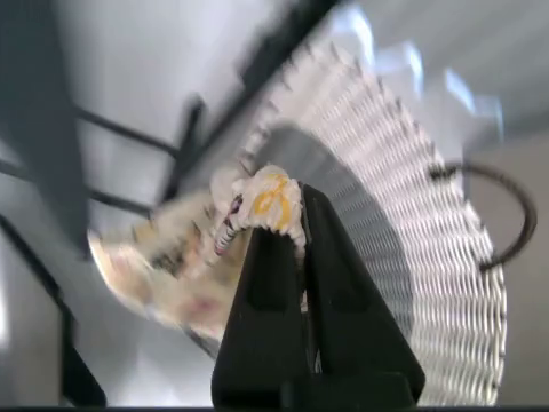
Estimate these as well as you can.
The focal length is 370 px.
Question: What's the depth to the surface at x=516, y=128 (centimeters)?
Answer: About 120.6 cm

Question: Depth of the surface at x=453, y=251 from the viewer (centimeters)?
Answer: About 51.5 cm

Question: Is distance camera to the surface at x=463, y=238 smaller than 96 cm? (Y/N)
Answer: Y

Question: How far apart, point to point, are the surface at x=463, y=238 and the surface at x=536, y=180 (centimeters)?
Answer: About 77.9 cm

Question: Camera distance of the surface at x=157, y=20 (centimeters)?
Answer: About 82.9 cm

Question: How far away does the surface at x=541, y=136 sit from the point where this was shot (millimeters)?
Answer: About 1100 mm

